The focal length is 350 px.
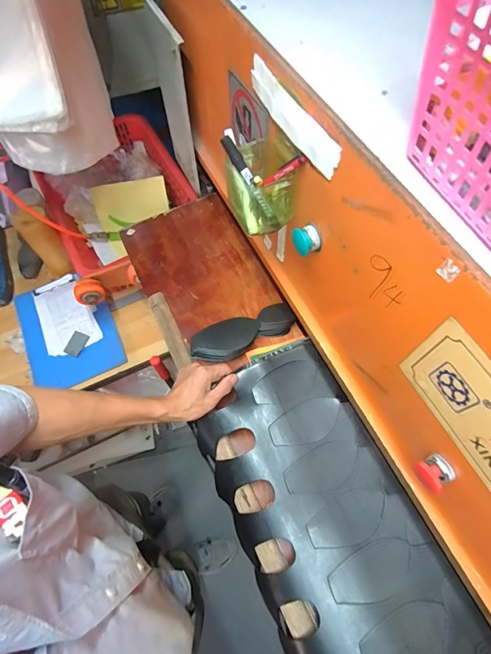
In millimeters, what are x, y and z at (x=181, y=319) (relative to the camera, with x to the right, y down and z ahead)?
(-128, -15, 699)

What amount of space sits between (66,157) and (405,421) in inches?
28.08

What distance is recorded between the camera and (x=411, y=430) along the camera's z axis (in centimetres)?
56.6

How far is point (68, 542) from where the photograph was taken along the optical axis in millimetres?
333

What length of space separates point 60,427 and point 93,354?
0.476 m

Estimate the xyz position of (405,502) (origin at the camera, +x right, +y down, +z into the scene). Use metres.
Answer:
(0.229, 0.253, 0.504)

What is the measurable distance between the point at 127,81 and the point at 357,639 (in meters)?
1.481

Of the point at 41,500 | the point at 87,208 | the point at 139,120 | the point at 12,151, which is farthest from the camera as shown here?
the point at 139,120

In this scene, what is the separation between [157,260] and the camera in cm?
77.7

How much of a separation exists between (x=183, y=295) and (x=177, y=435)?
925 mm

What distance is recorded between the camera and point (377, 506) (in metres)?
0.502

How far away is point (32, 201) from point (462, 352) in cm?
98.7

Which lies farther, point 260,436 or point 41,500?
point 260,436

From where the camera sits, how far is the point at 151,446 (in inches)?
58.26

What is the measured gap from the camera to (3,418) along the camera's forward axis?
1.130ft

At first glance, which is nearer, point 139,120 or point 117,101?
point 139,120

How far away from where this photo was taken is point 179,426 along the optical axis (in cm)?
151.3

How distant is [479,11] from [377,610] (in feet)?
1.974

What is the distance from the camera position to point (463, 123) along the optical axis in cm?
26.2

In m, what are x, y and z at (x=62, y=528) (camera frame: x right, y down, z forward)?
(-0.174, 0.192, 0.326)

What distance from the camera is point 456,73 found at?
25.1 centimetres

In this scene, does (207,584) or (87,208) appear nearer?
(87,208)

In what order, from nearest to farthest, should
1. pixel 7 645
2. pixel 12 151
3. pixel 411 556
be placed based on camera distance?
pixel 7 645
pixel 411 556
pixel 12 151
